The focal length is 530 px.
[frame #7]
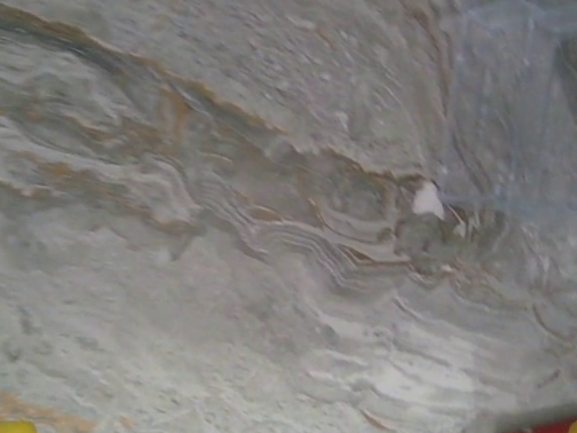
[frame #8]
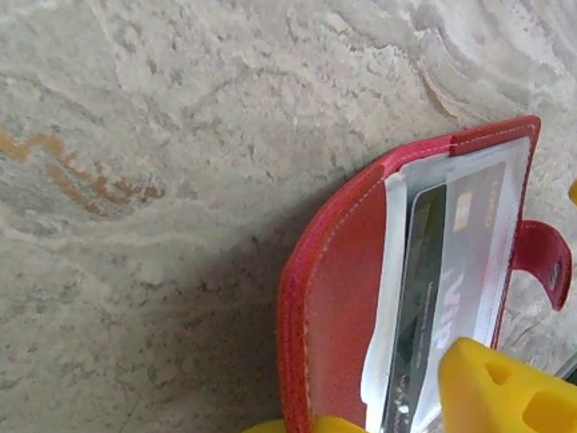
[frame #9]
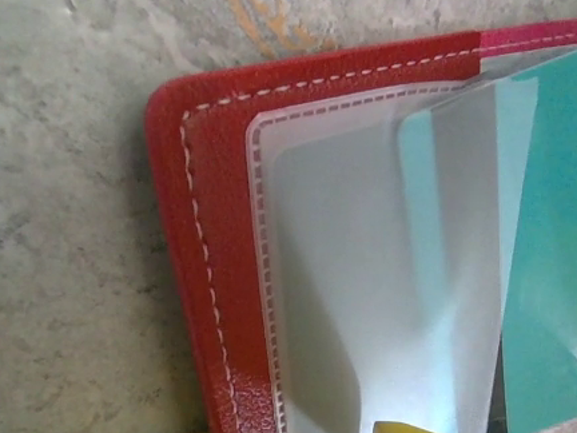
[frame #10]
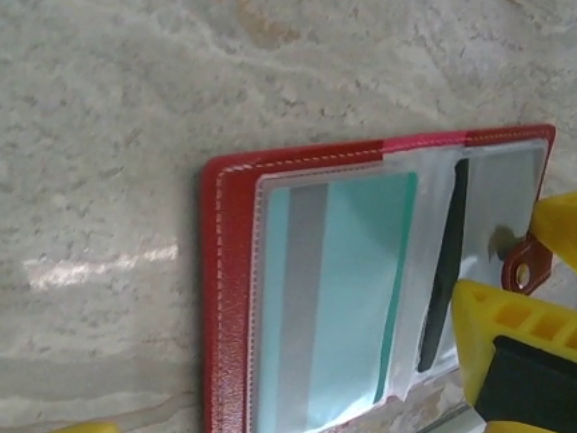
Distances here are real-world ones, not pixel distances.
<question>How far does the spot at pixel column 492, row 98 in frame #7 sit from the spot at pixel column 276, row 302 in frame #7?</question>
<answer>Best guess: 6.8 inches.</answer>
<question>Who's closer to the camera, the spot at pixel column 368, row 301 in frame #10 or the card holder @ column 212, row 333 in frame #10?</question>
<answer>The card holder @ column 212, row 333 in frame #10 is closer.</answer>
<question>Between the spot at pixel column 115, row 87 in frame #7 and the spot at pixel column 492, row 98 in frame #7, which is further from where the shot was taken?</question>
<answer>That's the spot at pixel column 492, row 98 in frame #7.</answer>
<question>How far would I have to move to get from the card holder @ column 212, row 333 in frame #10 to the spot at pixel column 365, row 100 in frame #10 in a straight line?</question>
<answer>Roughly 3.1 inches.</answer>
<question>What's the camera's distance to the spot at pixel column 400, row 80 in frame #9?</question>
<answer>Its depth is about 3.0 inches.</answer>
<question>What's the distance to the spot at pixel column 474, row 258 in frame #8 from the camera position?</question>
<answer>Depth: 6.5 inches.</answer>
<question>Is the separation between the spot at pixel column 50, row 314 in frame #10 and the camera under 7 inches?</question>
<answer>Yep.</answer>
